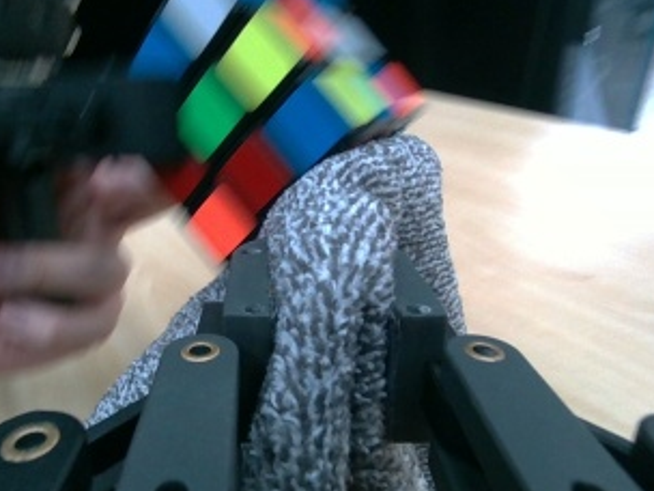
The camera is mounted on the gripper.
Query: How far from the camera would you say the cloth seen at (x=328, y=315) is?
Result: 73 mm
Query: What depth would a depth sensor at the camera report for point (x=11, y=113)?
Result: 116 mm
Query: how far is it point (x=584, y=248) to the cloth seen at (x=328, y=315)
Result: 326 mm
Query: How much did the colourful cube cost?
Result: I can't tell its price from the photo.
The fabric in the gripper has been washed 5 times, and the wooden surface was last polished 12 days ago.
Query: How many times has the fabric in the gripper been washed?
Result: It has been washed 5 times.
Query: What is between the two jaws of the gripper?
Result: A grey, woolly cloth.
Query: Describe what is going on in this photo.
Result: A black gripper holds a fuzzy grey cloth over a pale wooden surface. Behind the cloth there is a blurry cube with colourful squares, and part of a person's hand shows at the left. The background is mostly dark.
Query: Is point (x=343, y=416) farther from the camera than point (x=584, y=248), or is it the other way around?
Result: Point (x=584, y=248)
